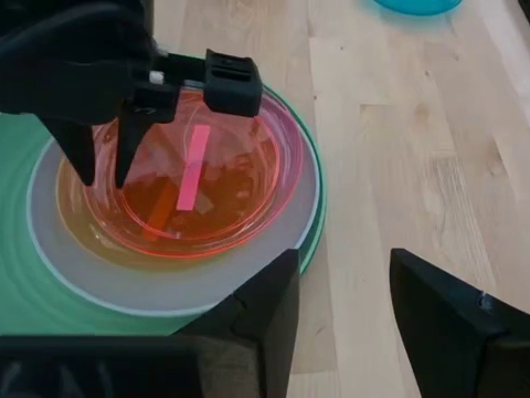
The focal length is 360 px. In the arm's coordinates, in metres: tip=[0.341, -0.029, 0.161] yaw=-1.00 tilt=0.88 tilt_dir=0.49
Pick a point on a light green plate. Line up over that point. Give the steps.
Light green plate: pixel (16, 299)
Spot straight below the gripper: (300, 342)
Offset right in the image ≈ -0.184 m
Offset up in the image ≈ 0.017 m
Image right, in the arm's axes = (cos(yaw), sin(yaw)) = (cos(-1.00), sin(-1.00)) = (0.540, -0.841)
Image up, in the arm's axes = (-sin(yaw), cos(yaw)) = (0.841, 0.540)
Move = offset right × image right + offset up × image up = -0.184 × (0.540, -0.841) + 0.017 × (0.841, 0.540) = (-0.085, 0.164) m
New position = tip + move = (0.341, -0.029) + (-0.085, 0.164) = (0.256, 0.135) m
Distance to move = √((-0.085)² + 0.164²) = 0.185 m
Lined up before moving (within 0.02 m)? 0.185 ≥ 0.02, so no
